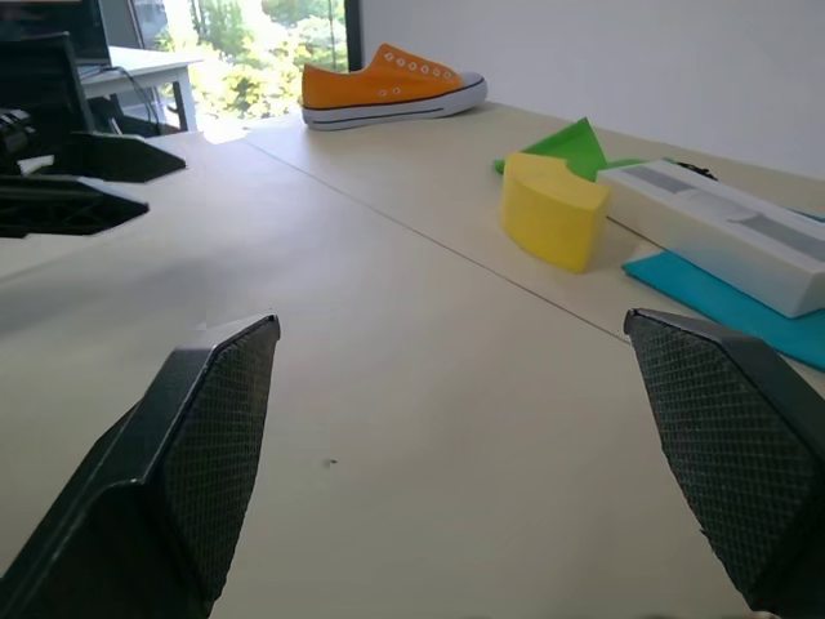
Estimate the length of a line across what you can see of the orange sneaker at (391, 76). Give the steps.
Actual size ≈ 10.0 cm
Endpoints: (388, 45), (397, 120)
Size in pixels = √((397 - 388)² + (120 - 45)²) = 76 px
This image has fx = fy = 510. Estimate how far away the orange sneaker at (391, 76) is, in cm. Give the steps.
Depth = focal length × actual size / size in pixels = 510 × 10.0 / 76 = 67.1 cm
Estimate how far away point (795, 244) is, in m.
0.319
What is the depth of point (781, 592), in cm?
6.2
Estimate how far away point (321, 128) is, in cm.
69.0
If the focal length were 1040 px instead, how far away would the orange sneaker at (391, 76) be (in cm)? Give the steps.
Depth = focal length × actual size / size in pixels = 1040 × 10.0 / 76 = 136.8 cm
